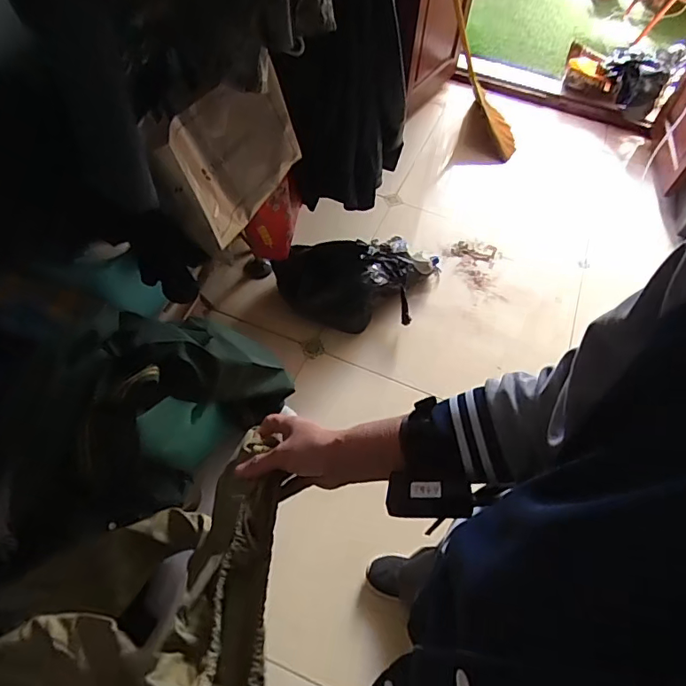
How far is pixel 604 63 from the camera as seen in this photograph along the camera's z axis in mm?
2000

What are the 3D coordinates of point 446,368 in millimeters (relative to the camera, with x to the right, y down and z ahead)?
(318, 75, 1522)

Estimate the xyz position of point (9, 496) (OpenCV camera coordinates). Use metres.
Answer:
(-0.537, 0.246, 0.832)

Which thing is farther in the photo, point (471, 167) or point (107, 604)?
point (471, 167)

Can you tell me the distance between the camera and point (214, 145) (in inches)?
42.21

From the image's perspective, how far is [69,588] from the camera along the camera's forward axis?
2.729 feet

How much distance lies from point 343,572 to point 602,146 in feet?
6.708

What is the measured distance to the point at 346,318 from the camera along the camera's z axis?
1.577 meters

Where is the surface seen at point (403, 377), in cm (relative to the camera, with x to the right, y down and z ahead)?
(18.5, 10.0, 150.4)

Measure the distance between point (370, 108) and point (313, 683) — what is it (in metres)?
1.384

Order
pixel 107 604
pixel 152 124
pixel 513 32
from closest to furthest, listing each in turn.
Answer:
pixel 107 604 < pixel 152 124 < pixel 513 32

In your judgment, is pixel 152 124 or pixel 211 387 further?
pixel 152 124

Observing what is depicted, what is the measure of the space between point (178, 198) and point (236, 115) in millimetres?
257

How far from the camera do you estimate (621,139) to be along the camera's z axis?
2.107m

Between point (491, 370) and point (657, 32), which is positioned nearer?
point (491, 370)

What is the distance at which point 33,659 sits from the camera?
2.188ft

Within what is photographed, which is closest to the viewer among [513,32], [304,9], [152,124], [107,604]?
[304,9]

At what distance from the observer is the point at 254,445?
525 mm

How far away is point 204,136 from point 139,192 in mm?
203

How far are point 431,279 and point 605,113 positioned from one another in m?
1.211

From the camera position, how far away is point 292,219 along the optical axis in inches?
58.13

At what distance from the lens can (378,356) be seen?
1.520m

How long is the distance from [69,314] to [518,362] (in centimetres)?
123.7
